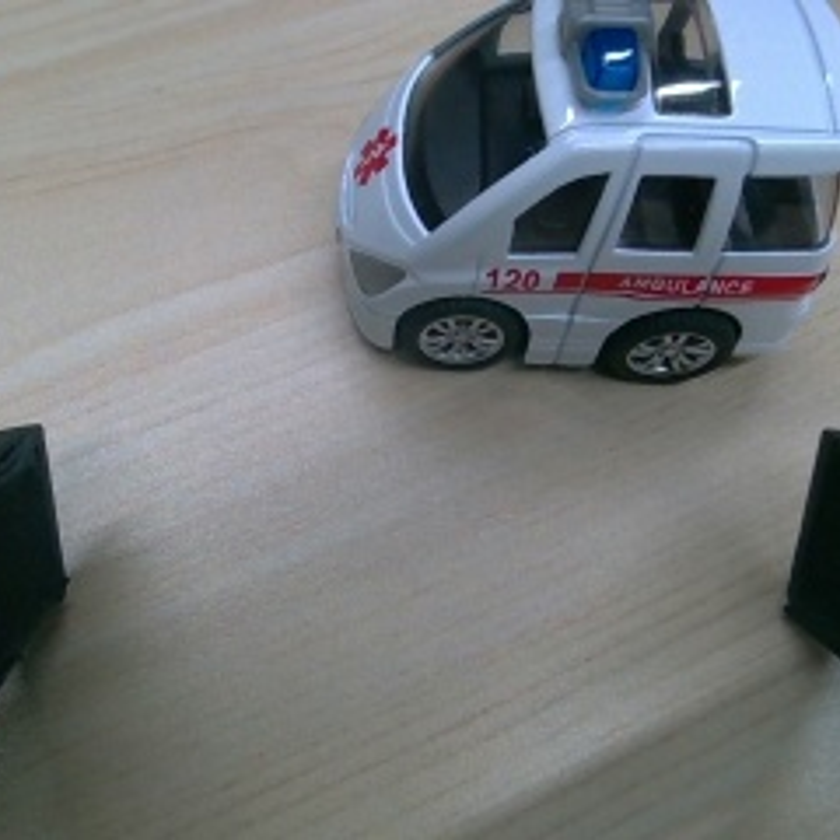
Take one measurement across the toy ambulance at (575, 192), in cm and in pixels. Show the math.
Real size ≈ 5.9 cm
Opposite edges: (341, 192), (838, 192)
Size in pixels = 838 - 341 = 497 px
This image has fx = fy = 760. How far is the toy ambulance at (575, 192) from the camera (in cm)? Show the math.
Depth = focal length × real size / size in pixels = 760 × 5.9 / 497 = 9.0 cm
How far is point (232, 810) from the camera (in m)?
0.09
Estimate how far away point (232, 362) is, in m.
0.11
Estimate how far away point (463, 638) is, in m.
0.09
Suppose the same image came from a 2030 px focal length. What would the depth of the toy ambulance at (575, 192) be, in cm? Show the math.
Depth = focal length × real size / size in pixels = 2030 × 5.9 / 497 = 24.1 cm
